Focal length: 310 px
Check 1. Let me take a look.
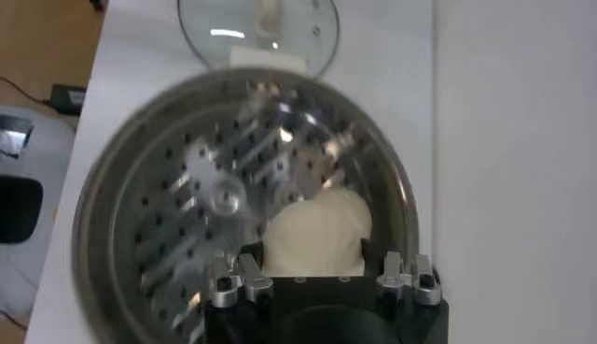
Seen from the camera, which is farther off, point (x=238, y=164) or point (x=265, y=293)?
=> From the camera's viewpoint, the farther of point (x=238, y=164) and point (x=265, y=293) is point (x=238, y=164).
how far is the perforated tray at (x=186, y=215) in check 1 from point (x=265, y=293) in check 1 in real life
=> Between point (x=265, y=293) in check 1 and the perforated tray at (x=186, y=215) in check 1, the distance is 0.195 m.
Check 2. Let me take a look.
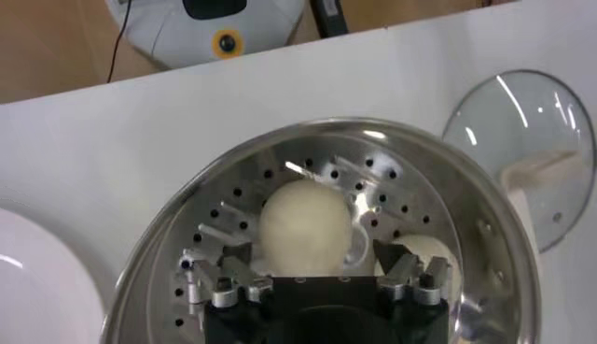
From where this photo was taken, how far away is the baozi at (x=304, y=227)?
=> The z-distance from the camera to the baozi at (x=304, y=227) is 0.229 m.
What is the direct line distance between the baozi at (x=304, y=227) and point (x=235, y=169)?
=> Point (x=235, y=169) lies at a distance from the baozi at (x=304, y=227) of about 0.070 m.
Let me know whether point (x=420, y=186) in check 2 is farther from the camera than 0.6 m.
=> no
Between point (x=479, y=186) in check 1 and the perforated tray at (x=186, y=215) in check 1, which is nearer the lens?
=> When the perforated tray at (x=186, y=215) in check 1 and point (x=479, y=186) in check 1 are compared by distance to the camera, the closer is the perforated tray at (x=186, y=215) in check 1.
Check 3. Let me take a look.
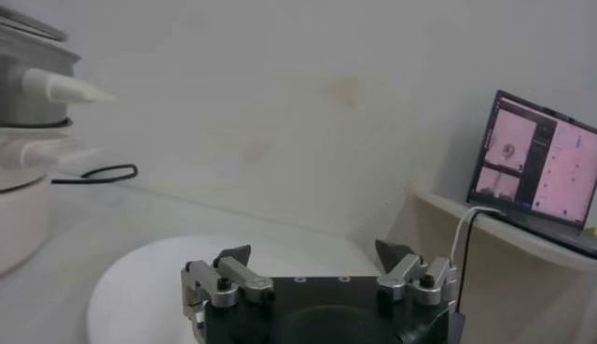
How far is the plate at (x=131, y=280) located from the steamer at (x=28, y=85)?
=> Measured point to point, the plate at (x=131, y=280) and the steamer at (x=28, y=85) are 0.196 m apart.
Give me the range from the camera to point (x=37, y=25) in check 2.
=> In camera coordinates, point (x=37, y=25) in check 2 has a depth of 0.999 m.
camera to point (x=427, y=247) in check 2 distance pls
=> Relative to the camera, point (x=427, y=247) in check 2 sits at a depth of 0.260 m.
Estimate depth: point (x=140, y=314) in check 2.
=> From the lens, point (x=140, y=314) in check 2 is about 0.219 m away.
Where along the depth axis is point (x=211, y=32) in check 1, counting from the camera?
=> Measured from the camera, point (x=211, y=32) in check 1 is 0.511 m away.
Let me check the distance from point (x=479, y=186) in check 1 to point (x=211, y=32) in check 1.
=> The direct distance between point (x=479, y=186) in check 1 and point (x=211, y=32) in check 1 works out to 0.510 m.
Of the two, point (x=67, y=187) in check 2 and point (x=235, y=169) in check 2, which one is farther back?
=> When point (x=67, y=187) in check 2 and point (x=235, y=169) in check 2 are compared by camera distance, the farther is point (x=67, y=187) in check 2.
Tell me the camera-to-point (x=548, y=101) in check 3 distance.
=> Point (x=548, y=101) in check 3 appears at a camera distance of 0.784 m.
